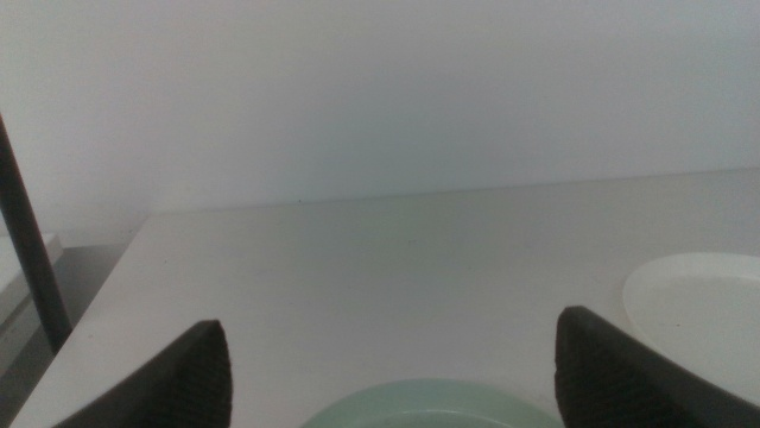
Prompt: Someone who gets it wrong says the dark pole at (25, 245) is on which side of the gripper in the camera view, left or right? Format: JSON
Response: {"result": "right"}

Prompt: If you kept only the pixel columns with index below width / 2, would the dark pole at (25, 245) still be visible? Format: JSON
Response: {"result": "yes"}

